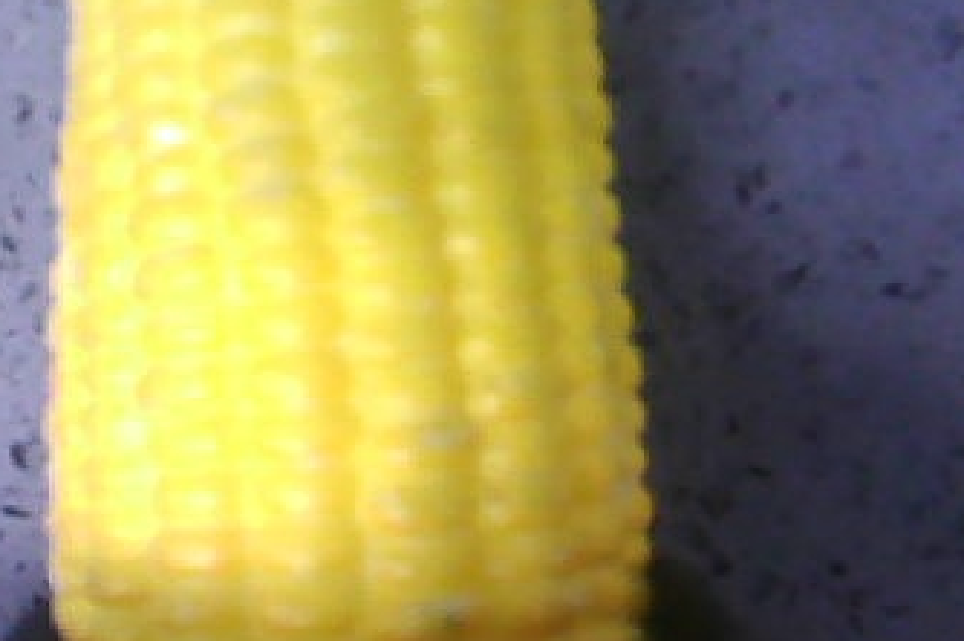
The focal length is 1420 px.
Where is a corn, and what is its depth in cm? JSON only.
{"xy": [342, 379], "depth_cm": 9.4}
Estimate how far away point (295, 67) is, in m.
0.097
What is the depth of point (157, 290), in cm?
9.8
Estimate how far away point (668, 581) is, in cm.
11.3
